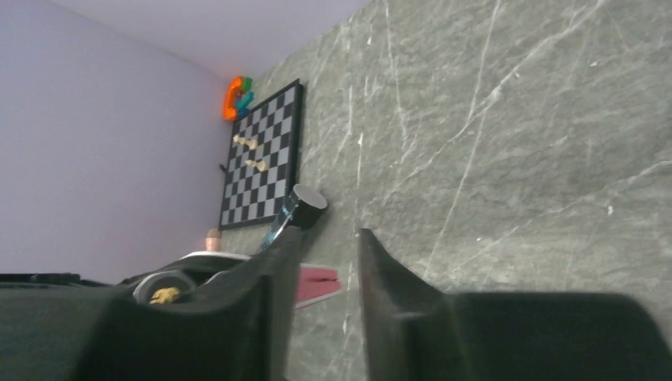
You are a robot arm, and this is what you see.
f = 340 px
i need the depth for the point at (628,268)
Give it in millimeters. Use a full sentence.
The point at (628,268) lies at roughly 298 mm from the camera.
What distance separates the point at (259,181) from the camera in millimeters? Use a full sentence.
The point at (259,181) is at a depth of 790 mm.
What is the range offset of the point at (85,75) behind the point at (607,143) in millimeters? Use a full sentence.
The camera's distance to the point at (85,75) is greater than its distance to the point at (607,143) by 457 mm.
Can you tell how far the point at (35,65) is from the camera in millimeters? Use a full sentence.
The point at (35,65) is at a depth of 727 mm.
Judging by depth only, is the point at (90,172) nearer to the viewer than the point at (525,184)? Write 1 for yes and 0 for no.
0
